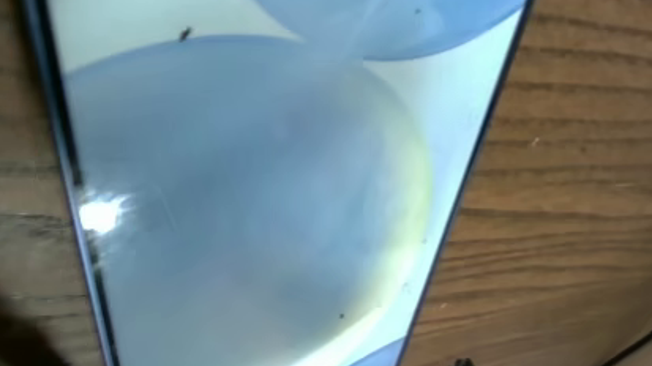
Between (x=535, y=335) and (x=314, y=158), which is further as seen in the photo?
(x=535, y=335)

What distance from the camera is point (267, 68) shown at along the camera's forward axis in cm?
6.9

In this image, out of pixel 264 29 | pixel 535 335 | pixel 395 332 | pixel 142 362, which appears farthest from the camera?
pixel 535 335

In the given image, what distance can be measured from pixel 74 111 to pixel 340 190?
47mm

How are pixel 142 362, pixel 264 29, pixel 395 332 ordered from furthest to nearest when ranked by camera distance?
pixel 395 332
pixel 142 362
pixel 264 29

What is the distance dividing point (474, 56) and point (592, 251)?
0.14 metres

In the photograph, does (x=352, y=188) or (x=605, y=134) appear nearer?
(x=352, y=188)

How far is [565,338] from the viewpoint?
253 mm

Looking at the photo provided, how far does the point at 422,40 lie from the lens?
8.1 cm

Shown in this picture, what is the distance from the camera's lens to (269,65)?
6.8 centimetres

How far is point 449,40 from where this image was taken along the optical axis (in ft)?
0.28

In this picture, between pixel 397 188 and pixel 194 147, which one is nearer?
pixel 194 147

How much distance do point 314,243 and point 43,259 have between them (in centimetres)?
4.6

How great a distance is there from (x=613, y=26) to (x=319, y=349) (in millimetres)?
98

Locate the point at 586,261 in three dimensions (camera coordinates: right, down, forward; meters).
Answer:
(0.097, 0.030, 0.204)

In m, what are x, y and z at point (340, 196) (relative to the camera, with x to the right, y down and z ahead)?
(0.002, 0.002, 0.091)

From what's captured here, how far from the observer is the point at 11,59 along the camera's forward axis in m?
0.06

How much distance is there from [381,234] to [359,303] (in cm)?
2.0

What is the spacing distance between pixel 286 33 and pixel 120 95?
0.02m

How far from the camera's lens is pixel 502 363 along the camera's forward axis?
225 mm

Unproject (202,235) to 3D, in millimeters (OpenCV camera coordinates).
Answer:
(-19, 8, 79)

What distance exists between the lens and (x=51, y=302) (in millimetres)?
78

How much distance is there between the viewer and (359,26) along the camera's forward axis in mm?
73
